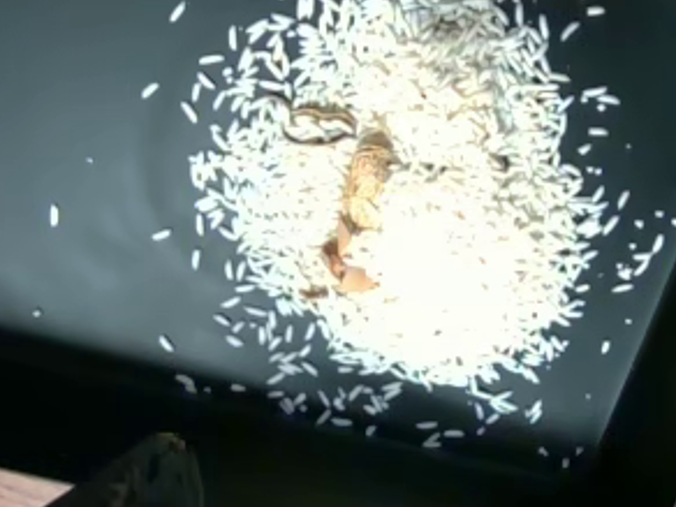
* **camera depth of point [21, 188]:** 23 centimetres
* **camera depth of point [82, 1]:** 21 centimetres
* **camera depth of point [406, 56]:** 20 centimetres
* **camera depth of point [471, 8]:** 20 centimetres
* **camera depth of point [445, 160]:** 21 centimetres
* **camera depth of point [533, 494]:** 25 centimetres
